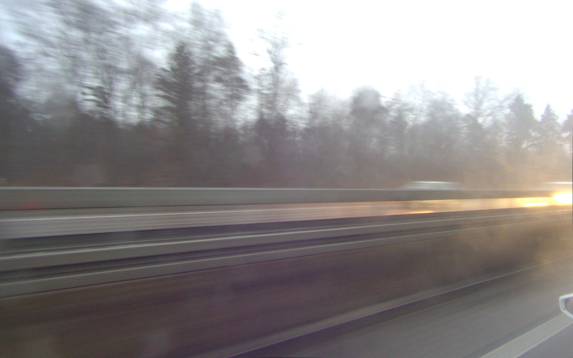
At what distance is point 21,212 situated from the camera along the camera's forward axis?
247 centimetres

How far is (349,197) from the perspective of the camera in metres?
4.34

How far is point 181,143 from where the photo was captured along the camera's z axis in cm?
3346

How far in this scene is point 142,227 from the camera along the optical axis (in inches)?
131

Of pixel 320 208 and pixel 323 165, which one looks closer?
pixel 320 208

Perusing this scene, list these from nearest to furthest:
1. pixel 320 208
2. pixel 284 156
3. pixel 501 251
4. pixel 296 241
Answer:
pixel 296 241 → pixel 320 208 → pixel 501 251 → pixel 284 156

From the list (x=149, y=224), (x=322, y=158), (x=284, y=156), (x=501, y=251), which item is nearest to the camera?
(x=149, y=224)

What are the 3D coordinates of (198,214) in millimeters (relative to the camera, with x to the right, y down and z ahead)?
(-1013, 361, 3317)

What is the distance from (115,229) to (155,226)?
42 cm

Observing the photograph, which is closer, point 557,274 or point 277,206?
point 277,206

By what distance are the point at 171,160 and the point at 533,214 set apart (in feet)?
100

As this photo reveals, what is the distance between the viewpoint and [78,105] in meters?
39.1

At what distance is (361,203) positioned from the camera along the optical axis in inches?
182

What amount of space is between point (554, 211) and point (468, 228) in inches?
166

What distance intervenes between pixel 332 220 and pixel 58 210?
3.64 metres

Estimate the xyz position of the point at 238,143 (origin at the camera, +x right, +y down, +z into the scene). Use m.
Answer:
(-5.52, -4.05, 32.52)

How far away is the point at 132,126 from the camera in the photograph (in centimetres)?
3399

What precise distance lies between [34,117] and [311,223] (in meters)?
33.1

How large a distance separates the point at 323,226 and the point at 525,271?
3696 mm

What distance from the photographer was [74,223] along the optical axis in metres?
2.73

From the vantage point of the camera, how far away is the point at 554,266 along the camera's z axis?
5333 millimetres

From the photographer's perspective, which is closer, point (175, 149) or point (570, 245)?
point (570, 245)

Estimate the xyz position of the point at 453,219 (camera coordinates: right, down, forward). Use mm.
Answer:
(2990, 672, 5330)
